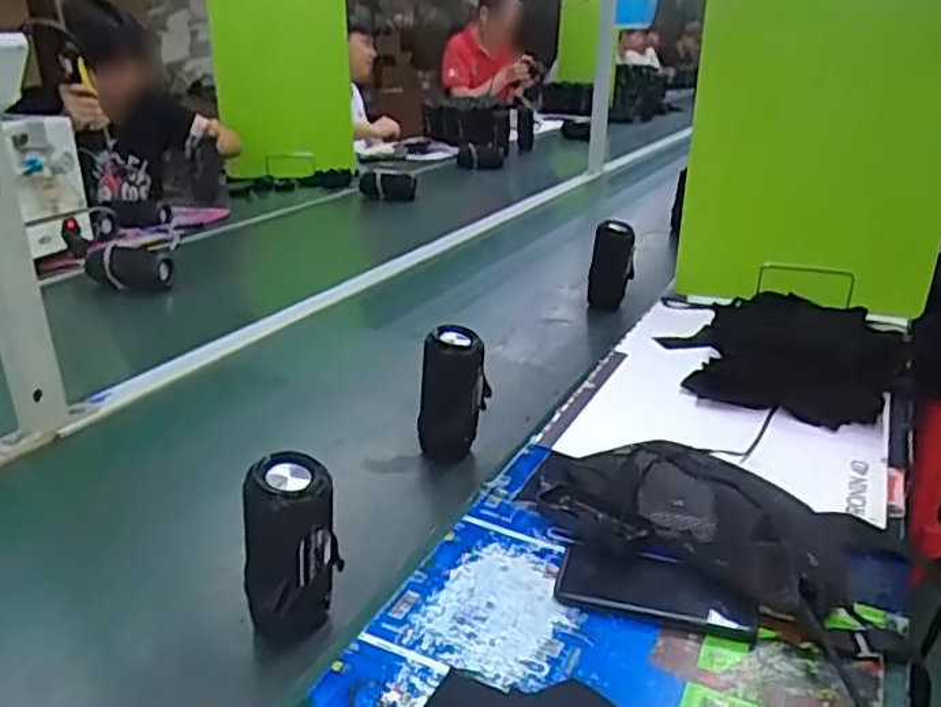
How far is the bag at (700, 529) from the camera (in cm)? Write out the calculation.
Endpoints: (531, 475), (850, 590)
Real size ≈ 32.4 cm
Size in the image = sqrt((850 - 531)^2 + (590 - 475)^2) = 339 px
Focal length ≈ 770 px
Depth = focal length * real size / size in the image = 770 * 32.4 / 339 = 73.6 cm
